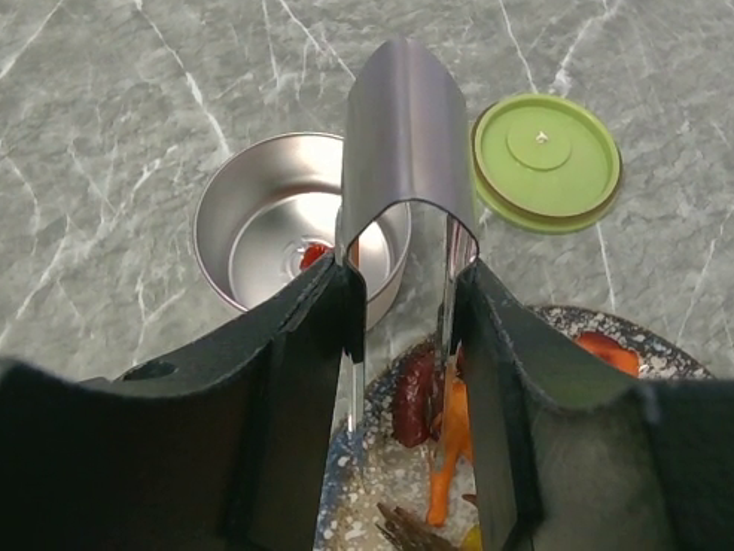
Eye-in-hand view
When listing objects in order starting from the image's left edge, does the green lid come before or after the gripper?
after
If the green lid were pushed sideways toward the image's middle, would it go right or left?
left
